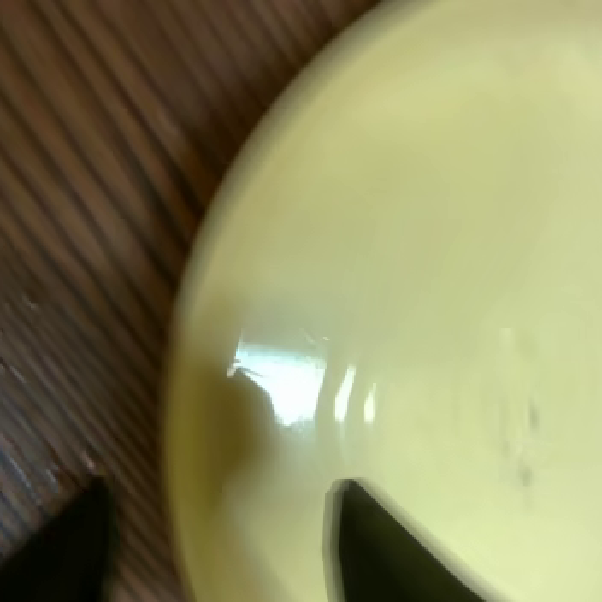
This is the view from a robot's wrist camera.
Prompt: Looking at this frame, should the TCP go left to align with the plate at (471, 327)? (yes/no)
Response: No.

Prompt: Is the plate at (471, 327) beyond where the jaws end up after a 2 cm advance along their pointing direction? (yes/no)
Response: Yes.

